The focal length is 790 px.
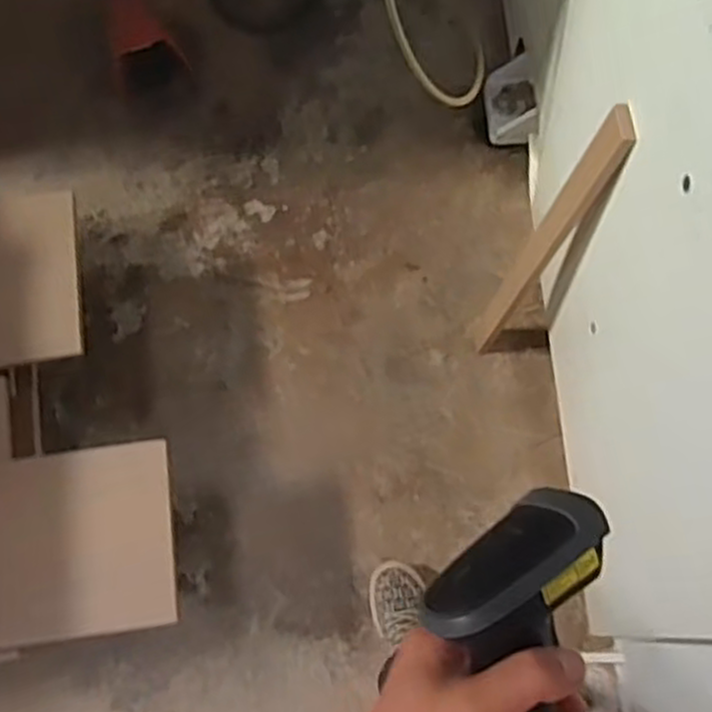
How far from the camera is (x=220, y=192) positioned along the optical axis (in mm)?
1716

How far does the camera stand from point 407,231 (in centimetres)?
164.8

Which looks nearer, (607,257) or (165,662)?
(607,257)

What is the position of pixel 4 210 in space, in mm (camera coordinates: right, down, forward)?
(-599, -247, 1390)

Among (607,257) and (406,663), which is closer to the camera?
(406,663)

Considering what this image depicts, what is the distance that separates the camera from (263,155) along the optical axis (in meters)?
1.74

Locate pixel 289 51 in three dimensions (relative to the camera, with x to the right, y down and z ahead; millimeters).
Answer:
(-147, -688, 1819)

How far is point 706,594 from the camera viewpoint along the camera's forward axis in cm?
80.5

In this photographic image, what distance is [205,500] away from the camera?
151.6cm

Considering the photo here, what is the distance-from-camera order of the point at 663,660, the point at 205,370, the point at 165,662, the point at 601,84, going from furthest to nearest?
the point at 205,370
the point at 165,662
the point at 601,84
the point at 663,660

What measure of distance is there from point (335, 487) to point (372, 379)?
0.741ft

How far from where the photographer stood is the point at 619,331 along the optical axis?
1054mm

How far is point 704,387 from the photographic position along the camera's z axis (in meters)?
0.78

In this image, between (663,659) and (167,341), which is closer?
(663,659)

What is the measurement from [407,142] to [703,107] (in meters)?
1.00

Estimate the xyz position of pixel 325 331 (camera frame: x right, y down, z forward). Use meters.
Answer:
(-0.059, -0.048, 1.604)

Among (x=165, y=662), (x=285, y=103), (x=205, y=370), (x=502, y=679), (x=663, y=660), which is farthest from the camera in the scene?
(x=285, y=103)

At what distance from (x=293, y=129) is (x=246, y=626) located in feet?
3.44

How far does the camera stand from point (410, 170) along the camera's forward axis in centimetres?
169.9

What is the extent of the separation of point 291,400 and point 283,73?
29.86 inches

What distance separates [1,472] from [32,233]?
1.351 feet

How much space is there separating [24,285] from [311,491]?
626mm

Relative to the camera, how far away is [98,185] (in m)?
1.72
